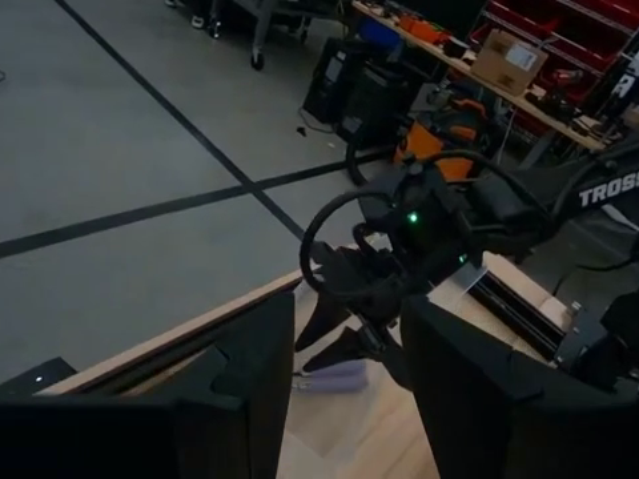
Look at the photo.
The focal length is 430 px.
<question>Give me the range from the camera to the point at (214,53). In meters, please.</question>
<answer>3.403 meters</answer>
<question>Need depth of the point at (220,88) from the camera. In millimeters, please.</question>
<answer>2985 millimeters</answer>
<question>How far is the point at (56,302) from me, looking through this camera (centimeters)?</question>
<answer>137.7 centimeters</answer>
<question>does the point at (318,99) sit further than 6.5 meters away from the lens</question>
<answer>No</answer>
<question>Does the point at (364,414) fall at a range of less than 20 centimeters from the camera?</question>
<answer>No</answer>
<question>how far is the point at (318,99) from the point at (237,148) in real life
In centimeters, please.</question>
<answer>94.6 centimeters</answer>
